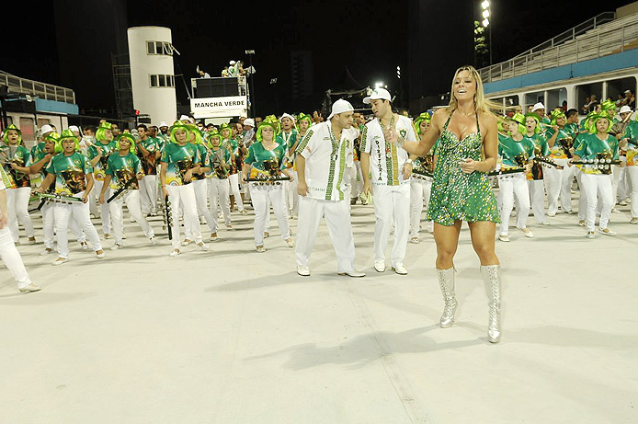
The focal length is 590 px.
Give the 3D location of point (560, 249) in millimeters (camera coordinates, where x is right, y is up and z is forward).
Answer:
(3164, -494, 7700)

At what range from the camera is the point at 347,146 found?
6.85 meters

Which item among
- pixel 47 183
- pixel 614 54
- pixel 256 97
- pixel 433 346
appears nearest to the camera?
pixel 433 346

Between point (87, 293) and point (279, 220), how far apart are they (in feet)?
10.6

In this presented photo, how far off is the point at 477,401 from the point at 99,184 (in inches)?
418

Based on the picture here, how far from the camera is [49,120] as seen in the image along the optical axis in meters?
24.5

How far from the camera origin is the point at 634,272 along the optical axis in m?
6.31

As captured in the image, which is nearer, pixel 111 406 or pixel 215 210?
pixel 111 406

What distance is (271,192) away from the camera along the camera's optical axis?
866 centimetres

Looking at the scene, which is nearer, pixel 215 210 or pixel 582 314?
pixel 582 314

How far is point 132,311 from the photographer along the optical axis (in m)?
5.64

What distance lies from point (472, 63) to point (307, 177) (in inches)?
1299

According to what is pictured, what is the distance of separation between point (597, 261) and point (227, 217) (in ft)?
21.4

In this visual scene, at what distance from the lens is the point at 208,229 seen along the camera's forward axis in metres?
11.2

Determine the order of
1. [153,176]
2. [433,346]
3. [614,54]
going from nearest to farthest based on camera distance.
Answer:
[433,346] → [153,176] → [614,54]

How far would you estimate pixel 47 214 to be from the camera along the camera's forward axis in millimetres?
8939

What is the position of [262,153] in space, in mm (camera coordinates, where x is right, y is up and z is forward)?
(-834, 868, 8655)

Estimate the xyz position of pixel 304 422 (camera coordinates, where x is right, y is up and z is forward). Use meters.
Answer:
(-0.08, -1.16, 3.23)

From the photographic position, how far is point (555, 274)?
6.39 metres

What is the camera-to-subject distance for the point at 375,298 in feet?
18.8

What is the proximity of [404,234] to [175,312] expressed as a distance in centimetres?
276

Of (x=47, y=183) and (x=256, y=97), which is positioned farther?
(x=256, y=97)

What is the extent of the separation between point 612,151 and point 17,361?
797cm
